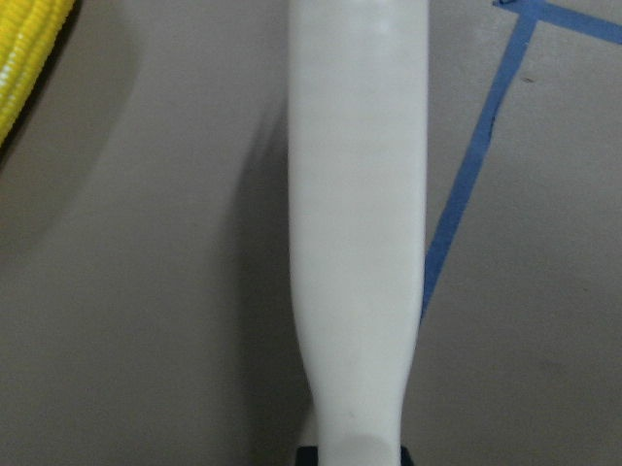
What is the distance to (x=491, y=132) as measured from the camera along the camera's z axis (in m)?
0.237

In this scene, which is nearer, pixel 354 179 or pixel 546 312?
pixel 354 179

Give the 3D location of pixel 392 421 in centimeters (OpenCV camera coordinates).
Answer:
(2.2, 5.2, 12.4)

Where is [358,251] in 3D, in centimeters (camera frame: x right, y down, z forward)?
(1.2, 0.5, 12.0)

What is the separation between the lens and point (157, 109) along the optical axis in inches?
10.17

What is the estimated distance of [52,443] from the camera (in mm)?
251

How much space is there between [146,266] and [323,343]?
0.531 ft

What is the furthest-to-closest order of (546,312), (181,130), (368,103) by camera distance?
(181,130), (546,312), (368,103)

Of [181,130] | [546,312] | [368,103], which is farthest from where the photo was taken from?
[181,130]

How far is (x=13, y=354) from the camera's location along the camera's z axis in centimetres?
25.7

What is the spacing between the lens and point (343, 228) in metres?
0.120

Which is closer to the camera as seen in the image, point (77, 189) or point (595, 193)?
point (595, 193)

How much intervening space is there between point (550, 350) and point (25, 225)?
297mm

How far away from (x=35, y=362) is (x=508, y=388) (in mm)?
259

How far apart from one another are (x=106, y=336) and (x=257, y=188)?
11.9 centimetres

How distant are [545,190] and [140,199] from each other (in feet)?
0.721

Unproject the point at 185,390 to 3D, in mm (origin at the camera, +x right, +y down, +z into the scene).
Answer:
(-69, 87, 246)

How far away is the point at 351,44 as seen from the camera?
0.120 meters

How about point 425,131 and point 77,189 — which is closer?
point 425,131

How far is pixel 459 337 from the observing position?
0.232 meters

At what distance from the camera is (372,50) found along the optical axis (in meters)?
0.120

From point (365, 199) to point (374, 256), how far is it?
1.6cm

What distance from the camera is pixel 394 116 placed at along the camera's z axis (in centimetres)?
12.1
